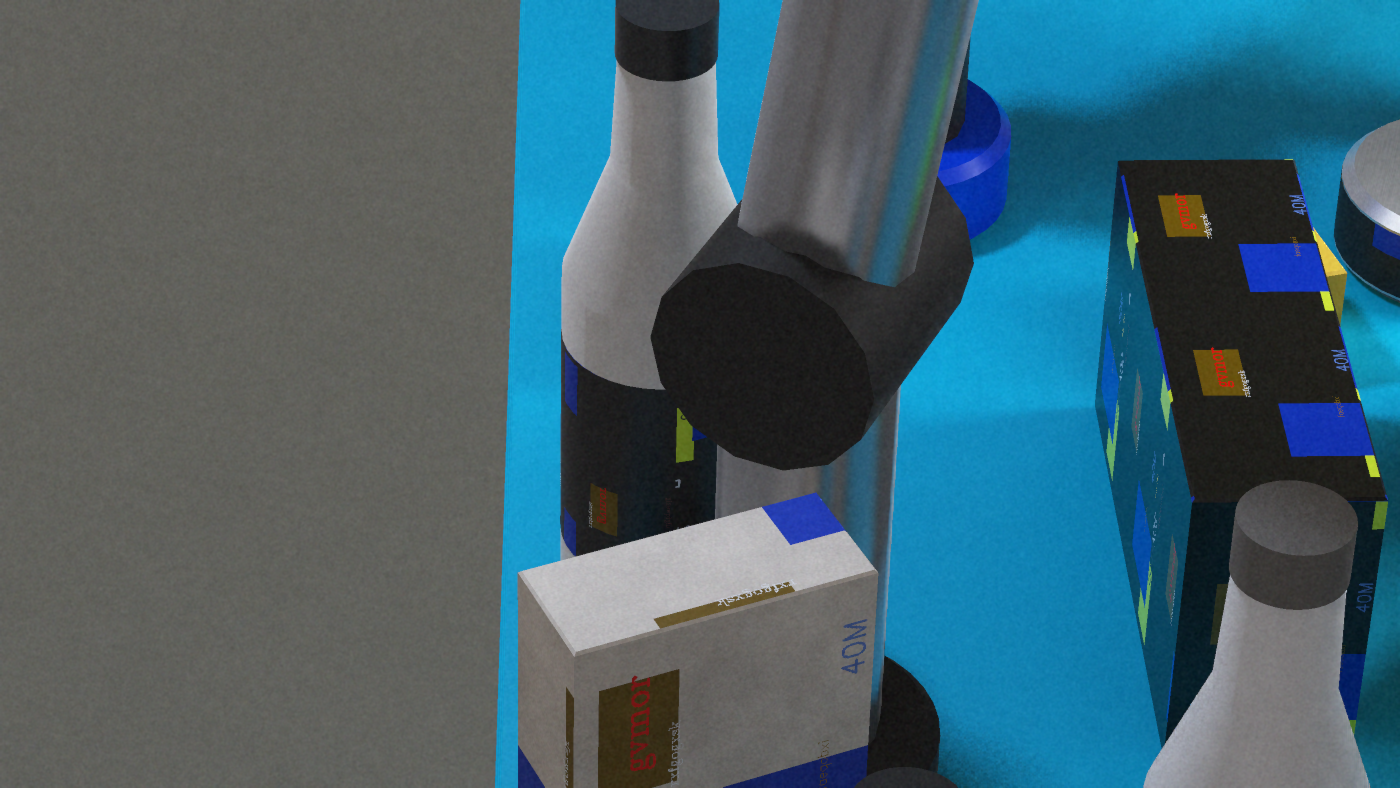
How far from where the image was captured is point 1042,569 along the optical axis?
1.438 metres

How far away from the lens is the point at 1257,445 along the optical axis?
1.326 m

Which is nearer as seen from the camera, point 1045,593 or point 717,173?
point 717,173

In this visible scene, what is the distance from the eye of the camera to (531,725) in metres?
1.177

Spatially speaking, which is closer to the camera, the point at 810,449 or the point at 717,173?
the point at 810,449

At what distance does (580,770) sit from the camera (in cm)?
115.3

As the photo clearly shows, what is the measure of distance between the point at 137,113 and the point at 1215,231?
196.9 centimetres

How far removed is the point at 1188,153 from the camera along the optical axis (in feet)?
5.370

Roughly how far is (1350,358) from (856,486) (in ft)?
1.131

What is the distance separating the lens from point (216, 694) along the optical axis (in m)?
2.762

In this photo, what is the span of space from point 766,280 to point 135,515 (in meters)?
1.762

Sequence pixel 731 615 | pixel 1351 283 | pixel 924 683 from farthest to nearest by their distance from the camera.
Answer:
pixel 1351 283
pixel 924 683
pixel 731 615

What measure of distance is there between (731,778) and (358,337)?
6.269 ft

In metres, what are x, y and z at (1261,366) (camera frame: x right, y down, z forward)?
(0.172, -0.008, 1.358)

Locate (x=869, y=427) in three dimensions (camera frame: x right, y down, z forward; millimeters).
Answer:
(46, 9, 1209)

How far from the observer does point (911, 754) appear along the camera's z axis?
4.298 feet

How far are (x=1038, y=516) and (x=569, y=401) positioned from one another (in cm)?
19.5

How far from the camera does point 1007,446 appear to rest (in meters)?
1.490

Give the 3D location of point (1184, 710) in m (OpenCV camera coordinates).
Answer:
(0.148, 0.097, 1.352)

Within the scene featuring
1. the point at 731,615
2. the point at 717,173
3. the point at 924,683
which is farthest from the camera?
the point at 924,683

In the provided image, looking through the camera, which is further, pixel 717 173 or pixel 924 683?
pixel 924 683

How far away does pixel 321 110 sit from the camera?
10.825 ft

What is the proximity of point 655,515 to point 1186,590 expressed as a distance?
16.2 centimetres
